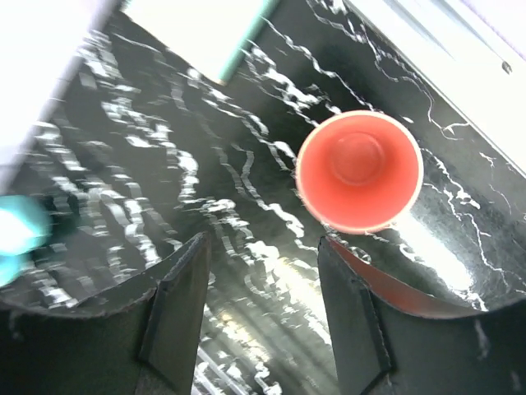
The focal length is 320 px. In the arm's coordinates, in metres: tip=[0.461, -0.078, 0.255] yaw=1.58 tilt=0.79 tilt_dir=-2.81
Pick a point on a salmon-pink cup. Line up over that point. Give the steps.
Salmon-pink cup: pixel (360, 164)
Where the gripper would land: (327, 191)
Error right in the image ≈ 0.035 m
Error up in the image ≈ 0.031 m
Image right, in the arm's axes = (cos(yaw), sin(yaw)) = (cos(1.58), sin(1.58)) = (-0.009, 1.000)
Image up, in the arm's axes = (-sin(yaw), cos(yaw)) = (-1.000, -0.009)
Move = error right * image right + error up * image up = 0.035 * (-0.009, 1.000) + 0.031 * (-1.000, -0.009) = (-0.031, 0.035) m
Goal = tip + move = (0.461, -0.078) + (-0.031, 0.035) = (0.430, -0.043) m
Length of the move = sqrt((-0.031)^2 + 0.035^2) = 0.047 m
Already lined up (within 0.02 m)? 0.047 >= 0.02, so no
